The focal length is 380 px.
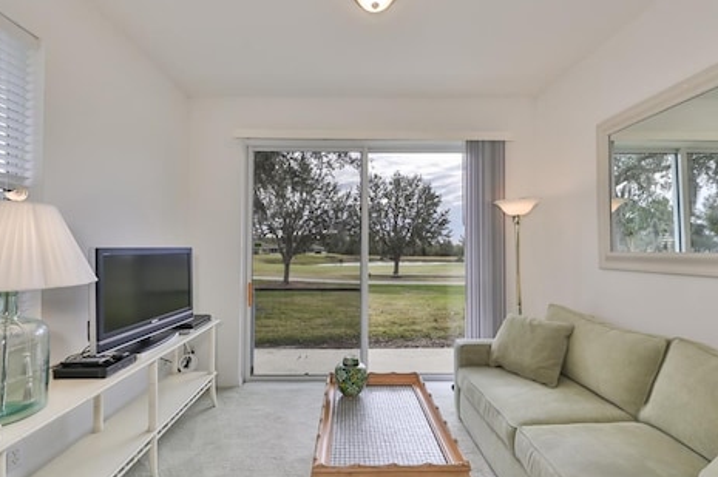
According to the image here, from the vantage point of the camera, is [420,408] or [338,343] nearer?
[420,408]

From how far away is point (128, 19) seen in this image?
2298mm

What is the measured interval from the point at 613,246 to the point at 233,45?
9.58 ft

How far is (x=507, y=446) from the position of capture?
187 cm

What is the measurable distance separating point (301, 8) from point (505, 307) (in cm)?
293

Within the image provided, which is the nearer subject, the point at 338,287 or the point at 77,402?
the point at 77,402

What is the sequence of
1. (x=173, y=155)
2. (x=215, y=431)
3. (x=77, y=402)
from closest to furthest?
(x=77, y=402) < (x=215, y=431) < (x=173, y=155)

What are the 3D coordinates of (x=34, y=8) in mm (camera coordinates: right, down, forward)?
(-1545, -1092, 1759)

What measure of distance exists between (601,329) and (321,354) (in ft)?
7.57

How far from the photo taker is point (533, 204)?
3.15 m

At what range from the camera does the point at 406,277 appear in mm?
3638

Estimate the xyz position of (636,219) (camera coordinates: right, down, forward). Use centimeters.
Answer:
(170, -11, 238)

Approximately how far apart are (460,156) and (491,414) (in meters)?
2.40

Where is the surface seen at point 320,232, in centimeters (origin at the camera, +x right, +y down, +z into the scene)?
(-38, -5, 358)

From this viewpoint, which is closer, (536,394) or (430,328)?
(536,394)

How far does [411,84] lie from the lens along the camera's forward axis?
324cm

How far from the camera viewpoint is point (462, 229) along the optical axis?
3659 millimetres

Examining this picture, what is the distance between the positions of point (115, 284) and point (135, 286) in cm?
18

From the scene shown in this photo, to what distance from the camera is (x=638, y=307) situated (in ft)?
7.77

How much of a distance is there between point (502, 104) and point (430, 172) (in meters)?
0.90

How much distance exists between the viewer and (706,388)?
159cm

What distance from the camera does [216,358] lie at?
3.42m

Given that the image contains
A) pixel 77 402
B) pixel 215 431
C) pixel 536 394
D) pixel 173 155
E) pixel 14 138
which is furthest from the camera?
pixel 173 155
